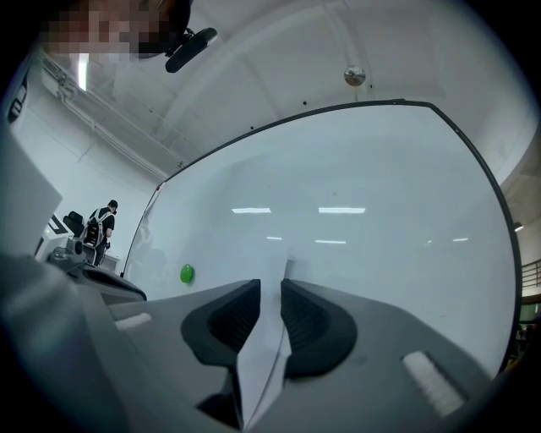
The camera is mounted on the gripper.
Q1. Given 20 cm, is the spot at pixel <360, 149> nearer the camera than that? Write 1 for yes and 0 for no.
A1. 1

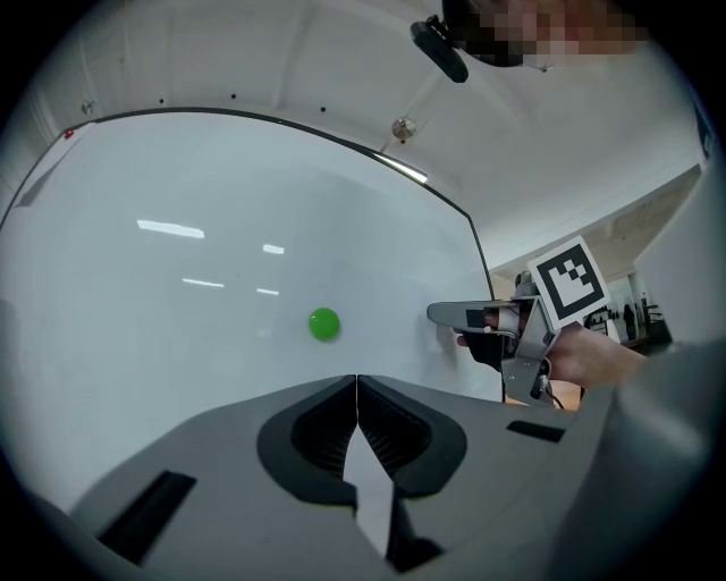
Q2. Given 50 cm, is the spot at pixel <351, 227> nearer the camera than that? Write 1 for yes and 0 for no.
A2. 1

